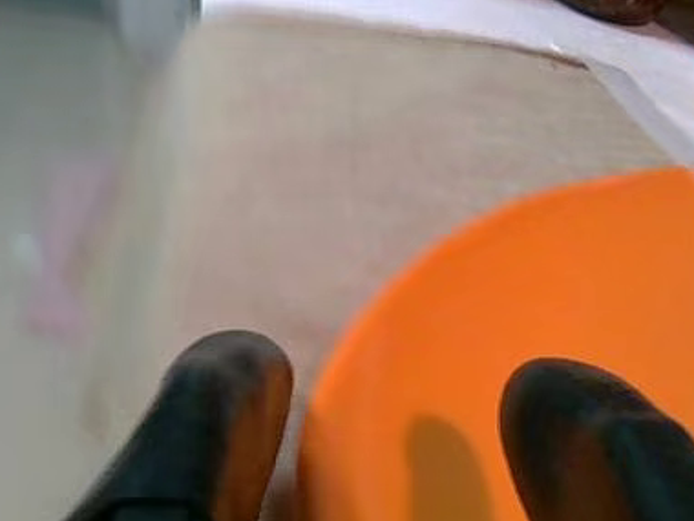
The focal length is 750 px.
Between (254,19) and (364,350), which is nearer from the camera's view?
(364,350)

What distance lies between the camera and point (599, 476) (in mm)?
74

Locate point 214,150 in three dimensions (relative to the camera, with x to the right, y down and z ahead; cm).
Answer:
(-4.0, -3.2, 22.5)

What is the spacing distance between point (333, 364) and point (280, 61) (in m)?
0.166

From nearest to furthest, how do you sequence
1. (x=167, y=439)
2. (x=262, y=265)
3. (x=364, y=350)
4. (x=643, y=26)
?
(x=167, y=439) → (x=364, y=350) → (x=262, y=265) → (x=643, y=26)

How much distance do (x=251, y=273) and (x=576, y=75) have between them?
0.213 meters

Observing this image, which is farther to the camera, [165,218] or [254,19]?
[254,19]

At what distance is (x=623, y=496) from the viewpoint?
0.068 m

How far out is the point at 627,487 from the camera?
2.70 inches

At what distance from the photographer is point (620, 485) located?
7.0 cm

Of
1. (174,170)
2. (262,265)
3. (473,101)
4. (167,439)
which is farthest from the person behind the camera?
(473,101)

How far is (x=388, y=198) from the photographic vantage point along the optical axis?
218 mm

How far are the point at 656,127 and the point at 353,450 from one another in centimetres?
24.1

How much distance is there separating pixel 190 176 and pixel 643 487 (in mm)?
169

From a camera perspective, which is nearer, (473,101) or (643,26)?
(473,101)

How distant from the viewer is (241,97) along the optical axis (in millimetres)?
253

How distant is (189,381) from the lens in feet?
0.271

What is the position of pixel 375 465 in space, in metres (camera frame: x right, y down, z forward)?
(0.005, 0.036, 0.126)

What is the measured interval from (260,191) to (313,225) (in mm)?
21

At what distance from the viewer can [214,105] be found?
247 mm

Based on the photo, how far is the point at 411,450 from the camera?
0.438 feet

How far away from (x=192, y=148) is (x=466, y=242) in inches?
3.47

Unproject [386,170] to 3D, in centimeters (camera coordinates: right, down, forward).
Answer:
(1.2, -2.7, 23.0)
